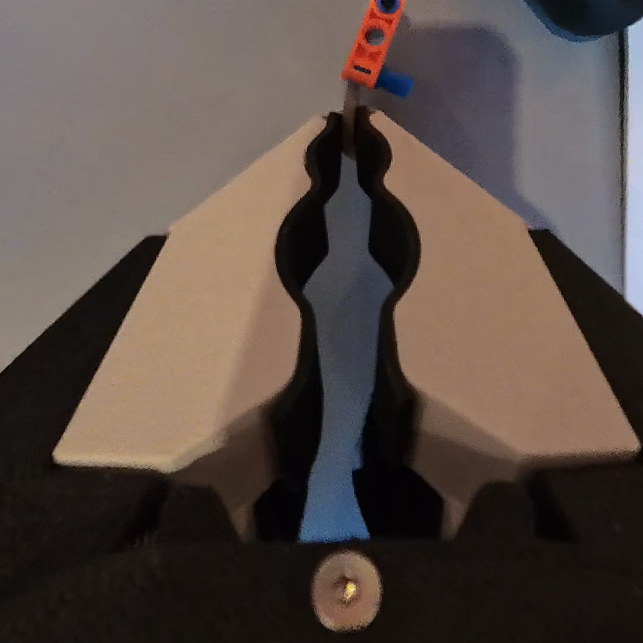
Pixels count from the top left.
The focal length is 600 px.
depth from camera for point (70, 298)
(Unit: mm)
173 mm.
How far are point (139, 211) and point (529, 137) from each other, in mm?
113 mm.
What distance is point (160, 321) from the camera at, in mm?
84 mm.
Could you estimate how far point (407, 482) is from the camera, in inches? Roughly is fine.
7 in.
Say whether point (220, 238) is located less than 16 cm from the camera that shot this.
Yes.
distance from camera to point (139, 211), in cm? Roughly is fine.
17 cm.
